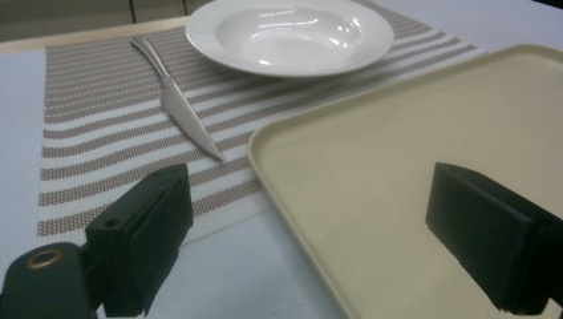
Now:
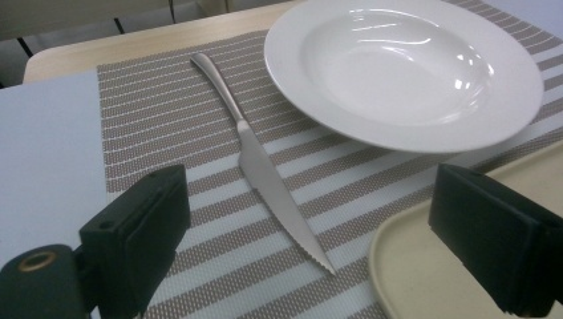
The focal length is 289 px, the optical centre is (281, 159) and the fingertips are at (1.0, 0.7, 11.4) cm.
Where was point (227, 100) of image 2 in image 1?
[157, 65]
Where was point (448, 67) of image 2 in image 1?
[330, 36]
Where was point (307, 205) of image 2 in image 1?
[212, 126]
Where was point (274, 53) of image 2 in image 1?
[194, 29]
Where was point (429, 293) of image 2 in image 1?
[297, 169]
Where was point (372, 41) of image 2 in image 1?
[275, 25]
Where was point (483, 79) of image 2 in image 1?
[355, 39]
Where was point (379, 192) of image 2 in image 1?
[271, 116]
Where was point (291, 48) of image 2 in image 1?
[210, 26]
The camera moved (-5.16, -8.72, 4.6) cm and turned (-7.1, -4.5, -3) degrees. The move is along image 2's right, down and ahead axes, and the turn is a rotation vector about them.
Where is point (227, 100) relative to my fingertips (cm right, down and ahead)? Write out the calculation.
Match in image 1: (157, 65)
Lens distortion: small
Corrected for the turn = (157, 65) rotated by (7.1, 4.5, 3) degrees = (184, 21)
Disparity in y = 21 - 100 = -79 px
Pixels from centre = 21 - 159 = -138 px
Depth = (focal length × move down - pixels from centre × move ahead) / disparity = (289 × (-8.72) - (-138) × 4.6) / (-79) = (-2520.08 - (-634.8)) / (-79) = -1885.28 / (-79) = 23.9 cm
Right of the camera = (x - centre x) × depth / focal length = (227 - 281) × 23.9 / 289 = -4.5 cm
Down from the camera = (y - centre y) × depth / focal length = (100 - 159) × 23.9 / 289 = -4.9 cm
From the fingertips = (right, down, depth) - fingertips = (-4.5, -4.9, 23.9) - (1.0, 0.7, 11.4) = (-5.5, -5.6, 12.5) cm
Between the fingers? no
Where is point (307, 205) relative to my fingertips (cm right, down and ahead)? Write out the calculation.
Match in image 1: (212, 126)
Lens distortion: small
Corrected for the turn = (212, 126) rotated by (7.1, 4.5, 3) degrees = (237, 87)
Disparity in y = 87 - 205 = -118 px
Pixels from centre = 87 - 159 = -72 px
Depth = (focal length × move down - pixels from centre × move ahead) / disparity = (289 × (-8.72) - (-72) × 4.6) / (-118) = (-2520.08 - (-331.2)) / (-118) = -2188.88 / (-118) = 18.5 cm
Right of the camera = (x - centre x) × depth / focal length = (307 - 281) × 18.5 / 289 = 1.7 cm
Down from the camera = (y - centre y) × depth / focal length = (205 - 159) × 18.5 / 289 = 2.9 cm
From the fingertips = (right, down, depth) - fingertips = (1.7, 2.9, 18.5) - (1.0, 0.7, 11.4) = (0.7, 2.2, 7.1) cm
Between the fingers? no
